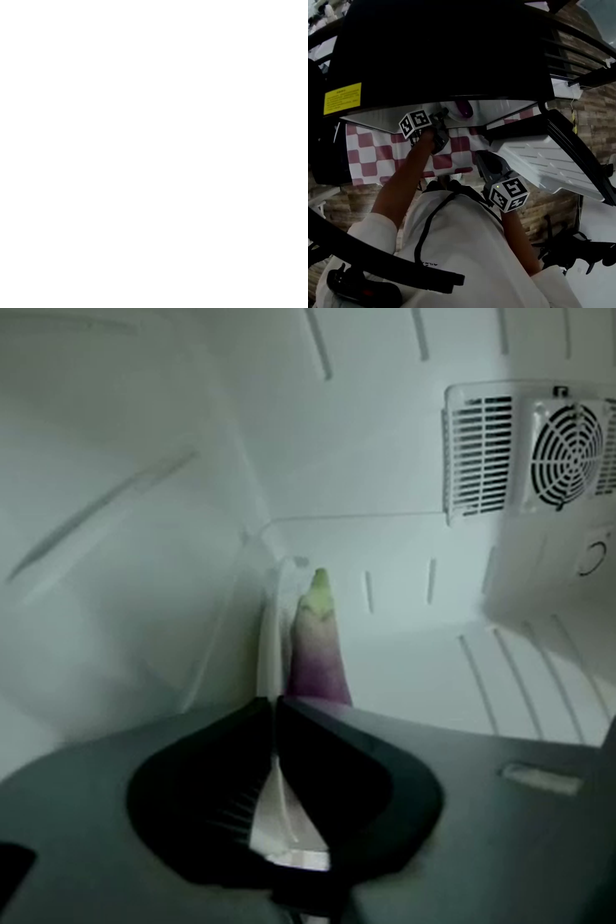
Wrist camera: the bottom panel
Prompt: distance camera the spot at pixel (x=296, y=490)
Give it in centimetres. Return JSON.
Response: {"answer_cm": 16.6}

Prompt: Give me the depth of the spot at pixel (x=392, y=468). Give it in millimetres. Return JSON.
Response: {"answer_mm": 154}

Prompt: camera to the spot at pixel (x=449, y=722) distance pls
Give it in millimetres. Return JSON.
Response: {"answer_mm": 212}

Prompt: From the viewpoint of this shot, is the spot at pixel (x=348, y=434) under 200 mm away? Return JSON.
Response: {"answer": true}

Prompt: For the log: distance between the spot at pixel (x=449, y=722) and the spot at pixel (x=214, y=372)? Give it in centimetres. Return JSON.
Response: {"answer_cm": 31.9}

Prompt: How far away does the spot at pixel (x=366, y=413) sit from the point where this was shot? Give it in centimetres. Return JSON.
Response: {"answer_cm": 12.6}

